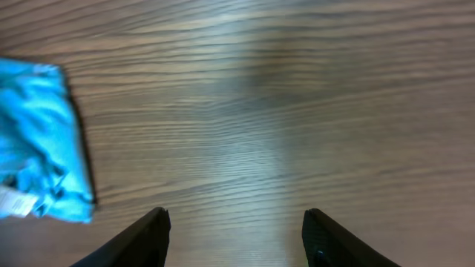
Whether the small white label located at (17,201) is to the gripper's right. no
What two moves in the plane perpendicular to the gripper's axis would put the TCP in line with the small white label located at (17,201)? 24.1 centimeters left; 10.7 centimeters down
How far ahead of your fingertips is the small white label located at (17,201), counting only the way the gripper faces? 13.4 centimeters
